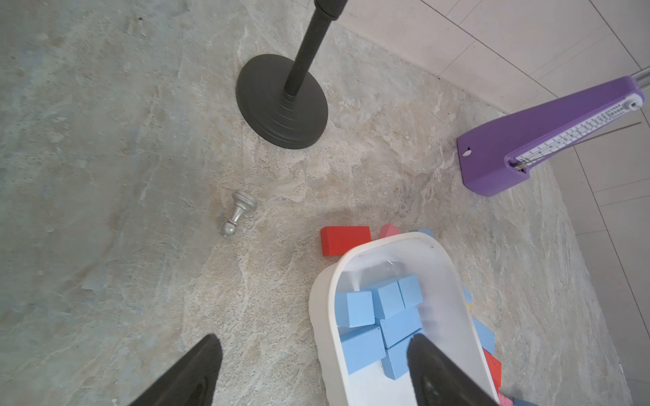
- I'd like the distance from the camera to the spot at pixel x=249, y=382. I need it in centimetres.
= 18.5
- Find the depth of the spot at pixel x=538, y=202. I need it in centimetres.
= 54.0
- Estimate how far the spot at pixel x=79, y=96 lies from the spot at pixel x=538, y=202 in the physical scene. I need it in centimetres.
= 81.1
